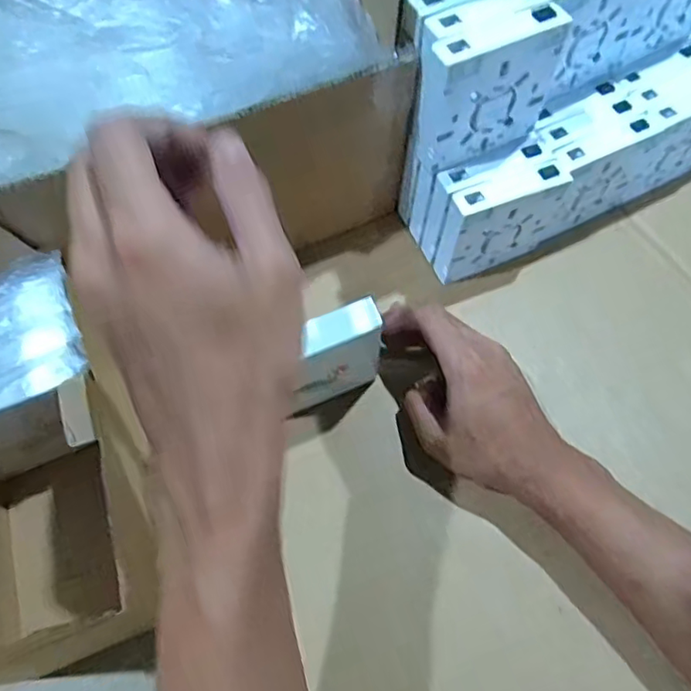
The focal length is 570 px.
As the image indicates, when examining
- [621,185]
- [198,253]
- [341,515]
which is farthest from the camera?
[621,185]

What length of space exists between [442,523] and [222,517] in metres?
0.207

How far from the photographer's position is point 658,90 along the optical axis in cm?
43.0

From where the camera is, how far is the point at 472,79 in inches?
13.21

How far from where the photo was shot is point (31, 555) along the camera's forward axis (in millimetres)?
359

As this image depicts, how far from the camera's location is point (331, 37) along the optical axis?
34.0cm

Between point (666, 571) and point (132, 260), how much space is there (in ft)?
1.013

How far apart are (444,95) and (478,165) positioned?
0.073 metres

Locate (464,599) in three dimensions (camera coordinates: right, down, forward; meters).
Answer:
(0.073, 0.156, 0.352)

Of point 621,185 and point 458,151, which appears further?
point 621,185

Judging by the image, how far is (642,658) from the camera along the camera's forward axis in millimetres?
334

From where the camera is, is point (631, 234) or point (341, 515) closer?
point (341, 515)

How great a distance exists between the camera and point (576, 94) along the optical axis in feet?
1.401

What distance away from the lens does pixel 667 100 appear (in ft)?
1.402

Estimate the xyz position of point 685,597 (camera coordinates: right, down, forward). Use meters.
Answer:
(0.178, 0.132, 0.300)

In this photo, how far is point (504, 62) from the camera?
1.096ft

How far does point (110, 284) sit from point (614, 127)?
381 millimetres

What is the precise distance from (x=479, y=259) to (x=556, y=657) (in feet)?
0.888

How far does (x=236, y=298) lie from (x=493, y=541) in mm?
253

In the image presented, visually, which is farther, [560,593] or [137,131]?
[560,593]

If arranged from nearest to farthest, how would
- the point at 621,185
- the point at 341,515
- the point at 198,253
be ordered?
the point at 198,253
the point at 341,515
the point at 621,185

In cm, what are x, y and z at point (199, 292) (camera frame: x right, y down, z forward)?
(-5.0, -1.8, 19.3)

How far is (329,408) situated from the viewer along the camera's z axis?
39.5cm
